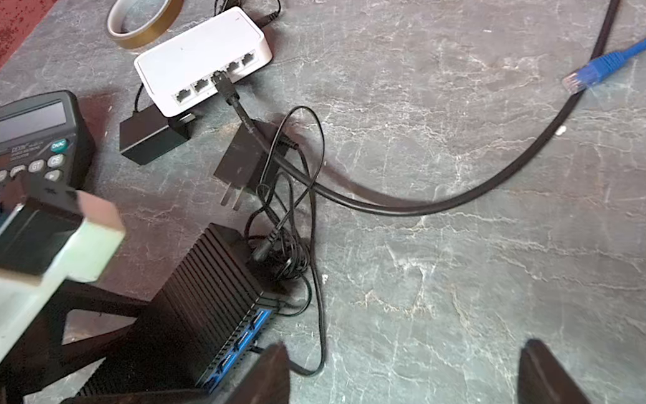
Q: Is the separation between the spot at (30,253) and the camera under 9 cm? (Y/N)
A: N
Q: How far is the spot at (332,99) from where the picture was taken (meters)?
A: 0.347 m
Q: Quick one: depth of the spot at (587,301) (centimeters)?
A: 22.2 cm
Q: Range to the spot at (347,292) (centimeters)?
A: 28.8 cm
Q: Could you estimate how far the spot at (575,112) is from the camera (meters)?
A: 0.253 m
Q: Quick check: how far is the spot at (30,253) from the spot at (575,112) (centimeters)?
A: 30.1 cm
